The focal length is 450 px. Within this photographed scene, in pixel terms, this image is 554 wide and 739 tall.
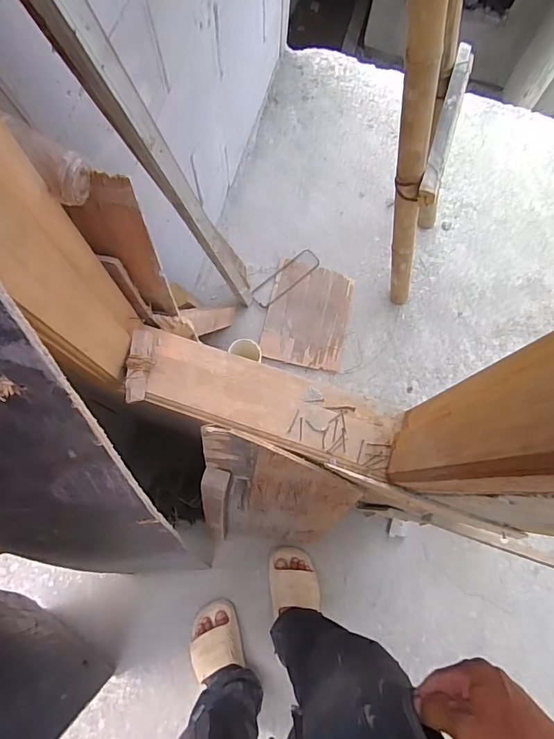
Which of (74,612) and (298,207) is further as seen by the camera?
(298,207)

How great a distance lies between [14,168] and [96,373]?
26.6 centimetres

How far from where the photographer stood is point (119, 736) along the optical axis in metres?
1.13

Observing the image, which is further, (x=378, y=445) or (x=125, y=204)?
(x=378, y=445)

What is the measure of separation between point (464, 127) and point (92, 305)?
1.77 metres

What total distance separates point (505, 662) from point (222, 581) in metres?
0.77

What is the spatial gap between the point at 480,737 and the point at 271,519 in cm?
71.8

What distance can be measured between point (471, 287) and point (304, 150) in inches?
29.82

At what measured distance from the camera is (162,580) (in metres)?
1.22

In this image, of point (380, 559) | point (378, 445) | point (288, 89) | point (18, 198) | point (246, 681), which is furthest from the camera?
point (288, 89)

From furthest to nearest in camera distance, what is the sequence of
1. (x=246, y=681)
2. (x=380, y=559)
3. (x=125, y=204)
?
(x=380, y=559) → (x=246, y=681) → (x=125, y=204)

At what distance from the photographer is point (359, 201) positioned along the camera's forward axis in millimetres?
1605

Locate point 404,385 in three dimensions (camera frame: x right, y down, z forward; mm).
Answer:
(397, 49, 1408)

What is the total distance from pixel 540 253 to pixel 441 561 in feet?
3.60

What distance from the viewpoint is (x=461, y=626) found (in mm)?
1205

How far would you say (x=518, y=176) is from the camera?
5.475 ft

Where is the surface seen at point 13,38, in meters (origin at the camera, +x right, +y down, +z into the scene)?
(-0.271, -0.340, 0.465)

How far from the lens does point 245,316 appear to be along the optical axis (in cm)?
143.0

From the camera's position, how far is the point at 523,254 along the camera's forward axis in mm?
1583

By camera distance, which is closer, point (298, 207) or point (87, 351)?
point (87, 351)

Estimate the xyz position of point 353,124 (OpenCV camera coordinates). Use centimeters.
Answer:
(27.7, -89.3, 165.1)

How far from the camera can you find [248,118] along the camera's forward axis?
153.1cm

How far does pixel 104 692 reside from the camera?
1.15m
